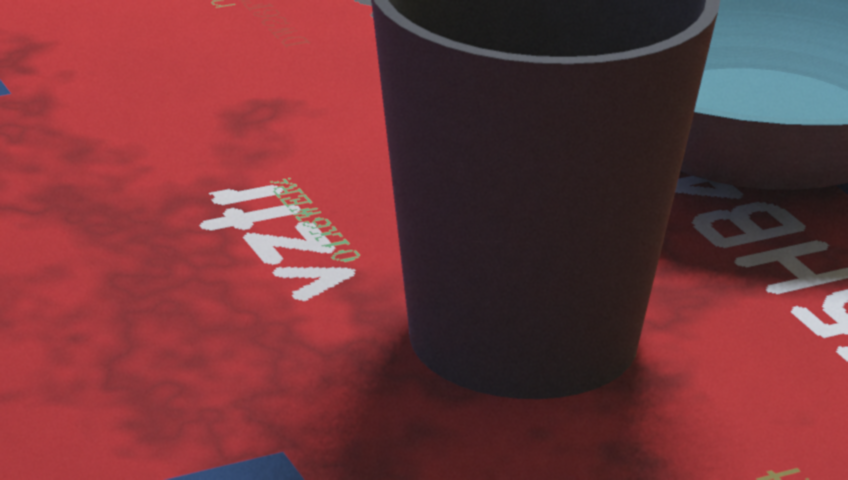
Operator: Tell me if the point at (670,163) is nearer to the camera than 20 centimeters.
Robot: No.
Operator: Camera distance of the cup seen at (535,178), in centimeters? Roughly is fine.
Robot: 56
Operator: For my depth test, please say which of the point at (552,201) and the point at (81,139) is the farther object.
Robot: point at (81,139)
Operator: 30 centimeters — is the point at (567,119) closer than that to the camera?
Robot: No.
Operator: Length of the straight line joining the point at (816,30) and the cup seen at (535,178), in centimeters? Roughly is fine.
Robot: 21
Operator: How far away does the point at (594,53) sit from the point where this was shot, in centimeters? Roughly is fine.
Robot: 61
Operator: How far from the point at (507,416) is the point at (552,201), in centimeters? Roughly is fine.
Robot: 5
